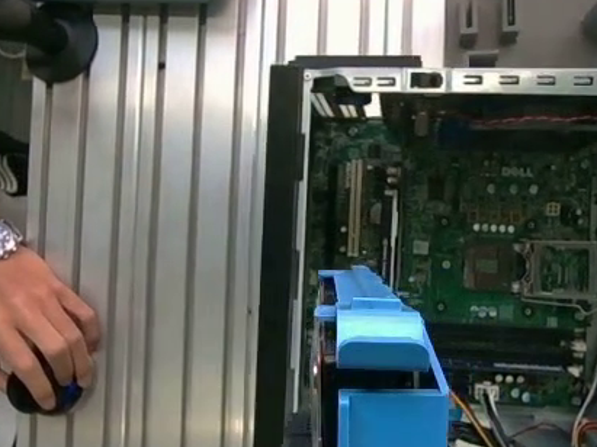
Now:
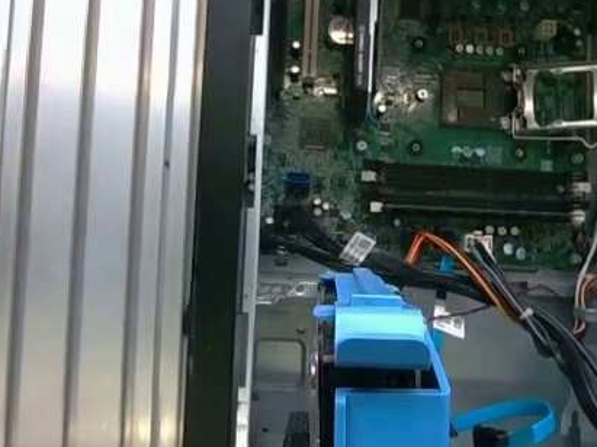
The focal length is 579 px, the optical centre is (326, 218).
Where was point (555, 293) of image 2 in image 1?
[558, 428]
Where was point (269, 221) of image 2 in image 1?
hidden
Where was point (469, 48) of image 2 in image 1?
[485, 227]
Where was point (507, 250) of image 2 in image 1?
[514, 394]
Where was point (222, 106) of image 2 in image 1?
[270, 353]
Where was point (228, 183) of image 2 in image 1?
[274, 404]
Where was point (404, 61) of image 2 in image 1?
[432, 235]
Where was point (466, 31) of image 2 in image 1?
[483, 211]
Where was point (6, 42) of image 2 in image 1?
[134, 218]
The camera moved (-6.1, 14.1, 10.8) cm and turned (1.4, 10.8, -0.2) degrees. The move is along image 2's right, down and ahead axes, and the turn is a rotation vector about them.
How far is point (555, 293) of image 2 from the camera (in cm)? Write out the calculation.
In image 1: (558, 428)
Lens distortion: small
Corrected for the turn = (558, 428) rotated by (-1.4, -10.8, 0.2) degrees = (440, 433)
Disparity in y = 433 - 293 = 140 px
Pixels from centre = 433 - 218 = 215 px
Depth = (focal length * move down - pixels from centre * move ahead) / disparity = (579 * 14.1 - 215 * 10.8) / 140 = (8163.9 - 2322) / 140 = 5841.9 / 140 = 41.7 cm
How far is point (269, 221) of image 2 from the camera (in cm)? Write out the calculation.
In image 1: hidden, so can't triangulate
Depth by eye ≈ 38.7 cm
